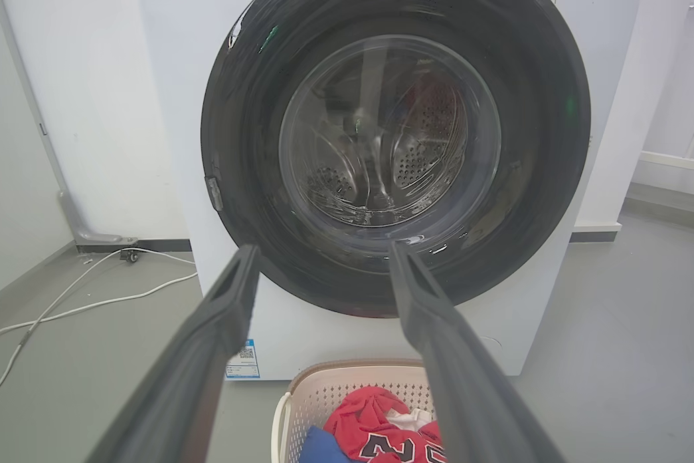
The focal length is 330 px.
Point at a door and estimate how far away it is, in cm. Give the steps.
Location: (548, 132)
Opposite edges: (202, 158), (584, 158)
Apparent span = 584 - 202 = 382 px
Actual span: about 48.7 cm
Distance = focal length * actual span / apparent span = 330 * 48.7 / 382 = 42.1 cm
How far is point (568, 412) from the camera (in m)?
0.614
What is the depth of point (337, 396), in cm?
56.9
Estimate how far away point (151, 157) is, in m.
1.040
